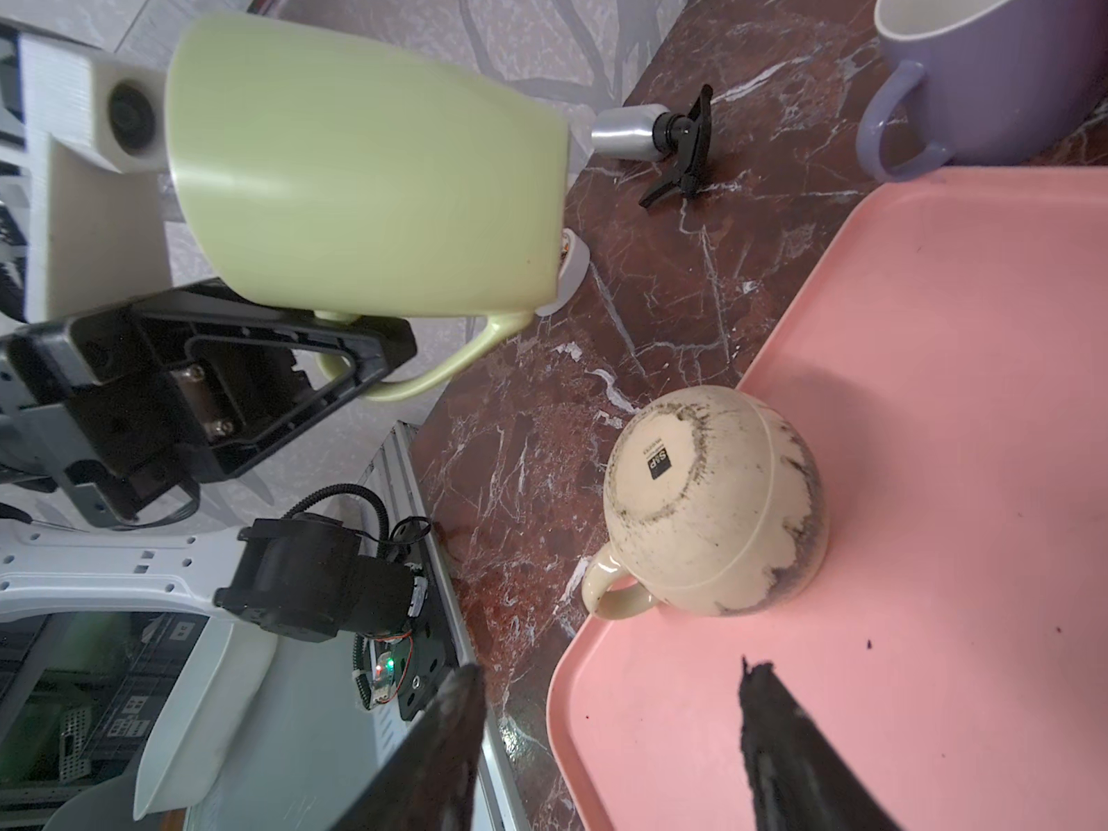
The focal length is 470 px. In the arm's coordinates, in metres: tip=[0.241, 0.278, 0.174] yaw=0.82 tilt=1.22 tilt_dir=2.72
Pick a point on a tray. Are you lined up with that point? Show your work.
Tray: pixel (1024, 360)
Spot straight below the gripper: (860, 728)
Gap right in the picture ≈ 0.109 m
Gap up in the picture ≈ 0.124 m
Picture right, in the arm's axes = (cos(yaw), sin(yaw)) = (cos(0.82), sin(0.82)) = (0.682, 0.731)
Picture up, in the arm's axes = (-sin(yaw), cos(yaw)) = (-0.731, 0.682)
Move = gap right × picture right + gap up × picture up = 0.109 × (0.682, 0.731) + 0.124 × (-0.731, 0.682) = (-0.016, 0.164) m
New position = tip + move = (0.241, 0.278) + (-0.016, 0.164) = (0.225, 0.442) m
Distance to move = √((-0.016)² + 0.164²) = 0.165 m
Lined up (within 0.02 m)? 0.165 ≥ 0.02, so no
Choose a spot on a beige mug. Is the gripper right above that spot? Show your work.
Beige mug: pixel (714, 488)
Spot straight below the gripper: (860, 728)
Gap right in the picture ≈ -0.005 m
Gap up in the picture ≈ 0.072 m
Picture right, in the arm's axes = (cos(yaw), sin(yaw)) = (cos(0.82), sin(0.82)) = (0.682, 0.731)
Picture up, in the arm's axes = (-sin(yaw), cos(yaw)) = (-0.731, 0.682)
Move = gap right × picture right + gap up × picture up = -0.005 × (0.682, 0.731) + 0.072 × (-0.731, 0.682) = (-0.056, 0.045) m
New position = tip + move = (0.241, 0.278) + (-0.056, 0.045) = (0.185, 0.323) m
Distance to move = √((-0.056)² + 0.045²) = 0.072 m
Lined up (within 0.02 m)? 0.072 ≥ 0.02, so no
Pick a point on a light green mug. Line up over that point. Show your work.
Light green mug: pixel (371, 175)
Spot straight below the gripper: (860, 728)
Gap right in the picture ≈ -0.025 m
Gap up in the picture ≈ 0.118 m
Picture right, in the arm's axes = (cos(yaw), sin(yaw)) = (cos(0.82), sin(0.82)) = (0.682, 0.731)
Picture up, in the arm's axes = (-sin(yaw), cos(yaw)) = (-0.731, 0.682)
Move = gap right × picture right + gap up × picture up = -0.025 × (0.682, 0.731) + 0.118 × (-0.731, 0.682) = (-0.103, 0.062) m
New position = tip + move = (0.241, 0.278) + (-0.103, 0.062) = (0.138, 0.340) m
Distance to move = √((-0.103)² + 0.062²) = 0.120 m
Lined up before the move (within 0.02 m)? 0.120 ≥ 0.02, so no
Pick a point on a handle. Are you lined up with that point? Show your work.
Handle: pixel (908, 73)
Spot straight below the gripper: (860, 728)
Gap right in the picture ≈ 0.121 m
Gap up in the picture ≈ 0.236 m
Picture right, in the arm's axes = (cos(yaw), sin(yaw)) = (cos(0.82), sin(0.82)) = (0.682, 0.731)
Picture up, in the arm's axes = (-sin(yaw), cos(yaw)) = (-0.731, 0.682)
Move = gap right × picture right + gap up × picture up = 0.121 × (0.682, 0.731) + 0.236 × (-0.731, 0.682) = (-0.090, 0.249) m
New position = tip + move = (0.241, 0.278) + (-0.090, 0.249) = (0.151, 0.527) m
Distance to move = √((-0.090)² + 0.249²) = 0.265 m
Lined up (within 0.02 m)? 0.265 ≥ 0.02, so no
